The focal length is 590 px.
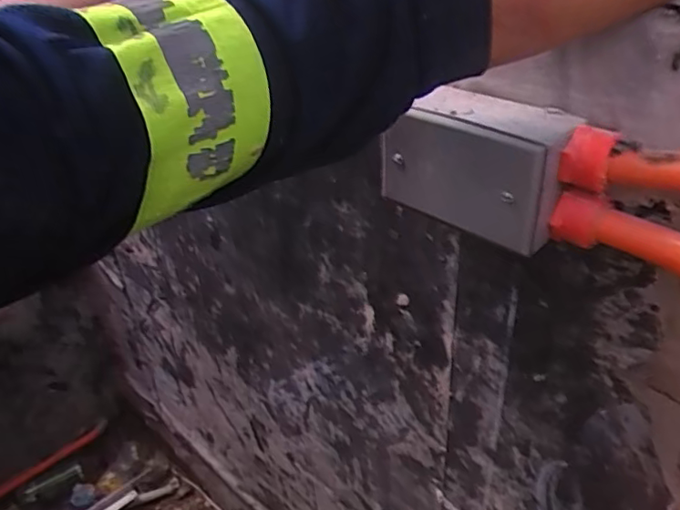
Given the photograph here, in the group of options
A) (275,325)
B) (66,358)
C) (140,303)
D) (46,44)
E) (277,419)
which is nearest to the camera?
(46,44)

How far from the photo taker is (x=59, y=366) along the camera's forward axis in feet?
4.619

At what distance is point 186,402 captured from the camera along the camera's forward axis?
1179 millimetres

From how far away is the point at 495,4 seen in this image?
25.5 cm

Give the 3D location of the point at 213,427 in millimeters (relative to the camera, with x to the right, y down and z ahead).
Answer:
(-242, 331, 1120)

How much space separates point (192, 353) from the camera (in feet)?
3.393

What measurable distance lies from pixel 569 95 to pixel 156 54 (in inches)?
9.74

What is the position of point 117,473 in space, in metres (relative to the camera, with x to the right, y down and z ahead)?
(-0.529, 0.518, 1.389)

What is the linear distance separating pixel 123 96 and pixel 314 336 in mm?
521

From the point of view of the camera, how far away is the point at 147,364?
1.305m

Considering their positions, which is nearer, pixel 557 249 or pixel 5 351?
pixel 557 249

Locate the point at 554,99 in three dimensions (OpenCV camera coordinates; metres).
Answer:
(0.128, -0.093, 0.350)

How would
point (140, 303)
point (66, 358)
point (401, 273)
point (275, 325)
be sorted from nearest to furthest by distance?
point (401, 273)
point (275, 325)
point (140, 303)
point (66, 358)

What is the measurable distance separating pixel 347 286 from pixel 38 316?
98.4 centimetres

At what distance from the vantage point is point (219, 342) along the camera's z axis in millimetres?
918

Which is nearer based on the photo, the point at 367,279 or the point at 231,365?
the point at 367,279

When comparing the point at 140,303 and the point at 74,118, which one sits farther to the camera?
the point at 140,303

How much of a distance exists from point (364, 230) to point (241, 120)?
0.332 m

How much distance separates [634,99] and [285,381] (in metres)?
0.590

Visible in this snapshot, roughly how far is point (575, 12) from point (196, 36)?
17.5cm

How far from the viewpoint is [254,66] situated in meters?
0.209

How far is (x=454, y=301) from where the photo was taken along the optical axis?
0.492 metres

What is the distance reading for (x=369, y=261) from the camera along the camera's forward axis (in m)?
0.551
